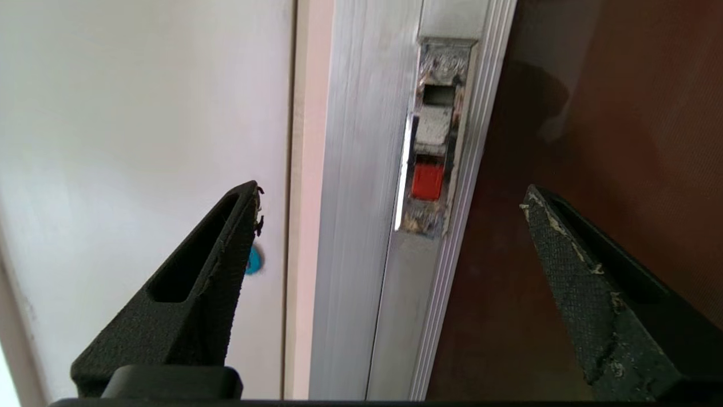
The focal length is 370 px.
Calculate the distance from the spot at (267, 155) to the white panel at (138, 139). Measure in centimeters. 19.6
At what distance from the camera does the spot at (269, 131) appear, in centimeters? 44.9
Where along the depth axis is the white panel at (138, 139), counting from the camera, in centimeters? 50.6
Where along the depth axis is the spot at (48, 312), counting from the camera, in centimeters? 68.7
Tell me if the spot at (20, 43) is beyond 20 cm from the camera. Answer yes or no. Yes
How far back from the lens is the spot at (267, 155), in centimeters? 46.0
